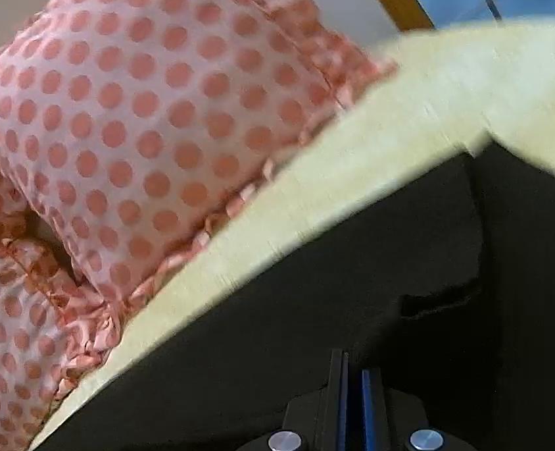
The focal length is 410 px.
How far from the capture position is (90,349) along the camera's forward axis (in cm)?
44.7

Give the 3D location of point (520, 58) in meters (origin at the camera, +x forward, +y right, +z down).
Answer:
(0.255, 0.181, -0.136)

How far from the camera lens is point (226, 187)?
0.433 m

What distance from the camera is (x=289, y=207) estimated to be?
34.3cm

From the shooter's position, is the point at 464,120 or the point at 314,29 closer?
the point at 464,120

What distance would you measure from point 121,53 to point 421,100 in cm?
31.1

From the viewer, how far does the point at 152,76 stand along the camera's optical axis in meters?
0.395

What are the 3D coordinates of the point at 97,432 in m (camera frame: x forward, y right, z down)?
(0.271, -0.152, 0.158)

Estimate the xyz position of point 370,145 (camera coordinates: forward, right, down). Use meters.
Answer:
(0.320, 0.074, -0.066)

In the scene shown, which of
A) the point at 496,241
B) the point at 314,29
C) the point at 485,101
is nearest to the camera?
the point at 496,241

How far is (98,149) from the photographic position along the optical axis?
40.4 cm

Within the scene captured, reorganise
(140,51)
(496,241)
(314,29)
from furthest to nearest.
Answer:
(314,29) → (140,51) → (496,241)

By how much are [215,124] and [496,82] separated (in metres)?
0.269

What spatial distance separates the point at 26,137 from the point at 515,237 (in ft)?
1.596

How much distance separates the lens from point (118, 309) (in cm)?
46.0

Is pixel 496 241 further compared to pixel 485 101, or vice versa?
pixel 485 101

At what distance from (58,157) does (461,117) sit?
1.329 feet

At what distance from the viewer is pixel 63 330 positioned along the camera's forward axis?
479 mm

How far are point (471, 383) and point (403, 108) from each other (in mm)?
259

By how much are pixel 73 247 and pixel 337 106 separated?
1.178ft

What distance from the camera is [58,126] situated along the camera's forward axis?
39.9 cm

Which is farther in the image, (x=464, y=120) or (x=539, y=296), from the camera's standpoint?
(x=464, y=120)

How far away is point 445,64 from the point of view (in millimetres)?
332
